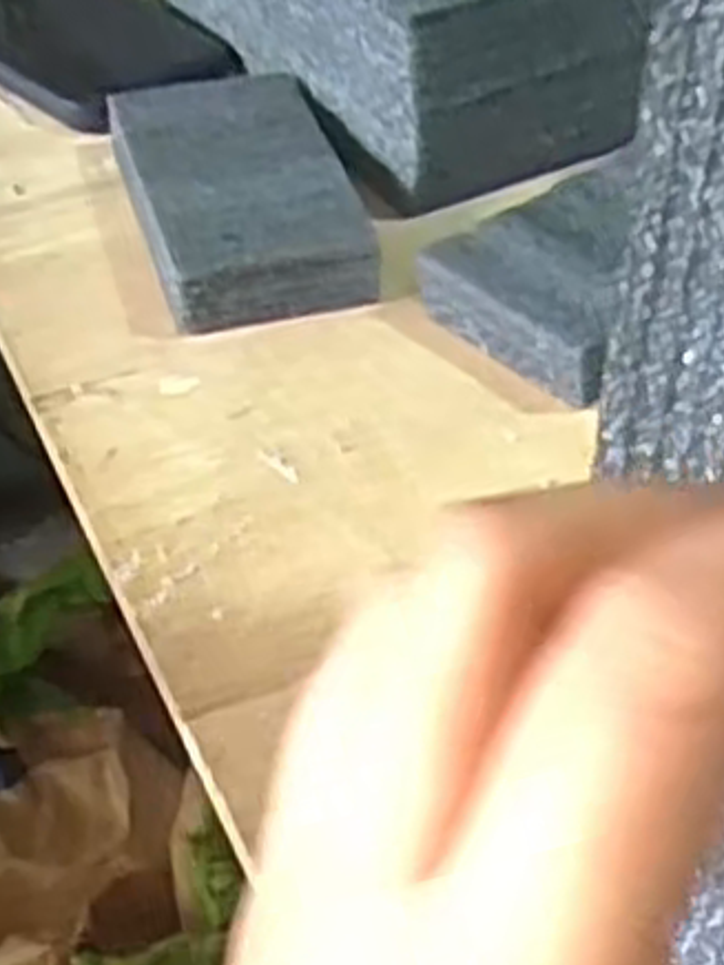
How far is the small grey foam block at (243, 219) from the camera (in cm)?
53.8
